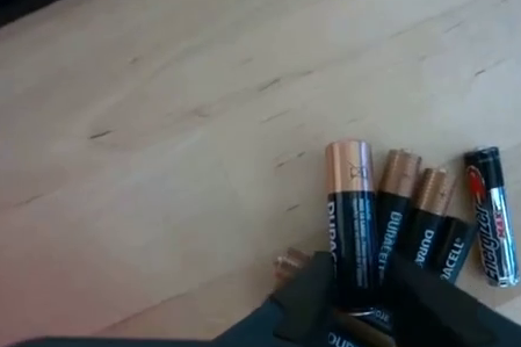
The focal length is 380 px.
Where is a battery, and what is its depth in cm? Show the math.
Position in the image: (486, 181)
Edges: (480, 149), (504, 286)
Span in pixels = sqrt((504 - 480)^2 + (286 - 149)^2) = 139 px
Actual span: about 4.2 cm
Depth = focal length * actual span / span in pixels = 380 * 4.2 / 139 = 11.5 cm
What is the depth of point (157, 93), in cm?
11.5
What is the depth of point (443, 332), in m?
0.063
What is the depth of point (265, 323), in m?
0.066
